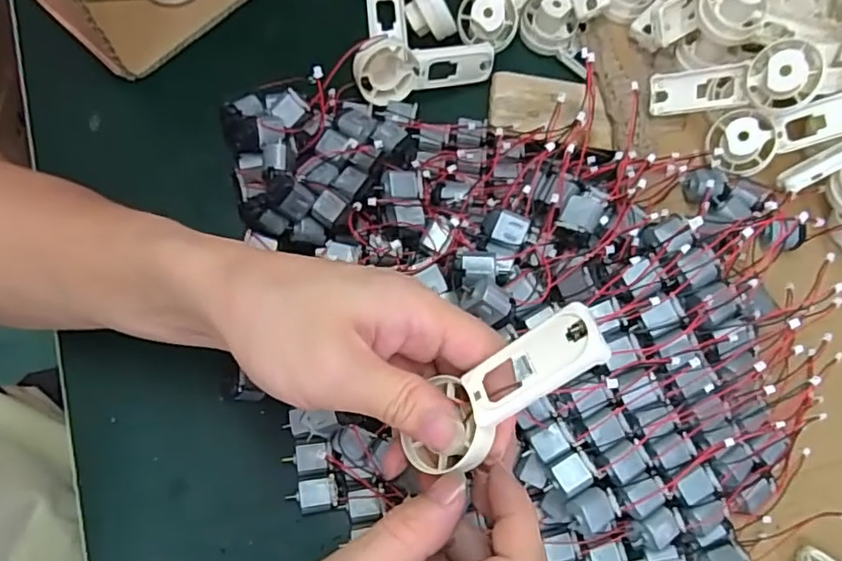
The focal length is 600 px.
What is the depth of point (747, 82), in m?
0.348
